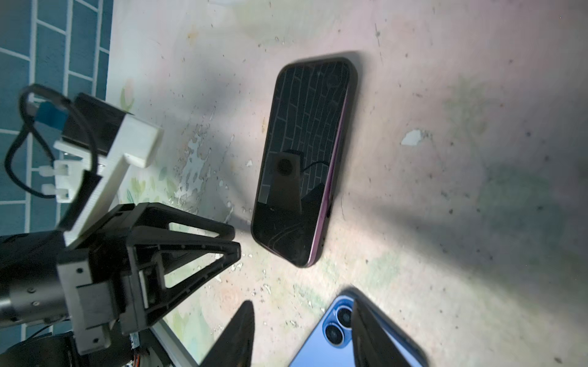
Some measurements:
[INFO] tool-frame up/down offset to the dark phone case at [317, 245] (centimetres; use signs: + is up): -2.1
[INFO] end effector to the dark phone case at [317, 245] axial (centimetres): 6.6
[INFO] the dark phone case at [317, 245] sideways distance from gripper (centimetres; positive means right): +1.6
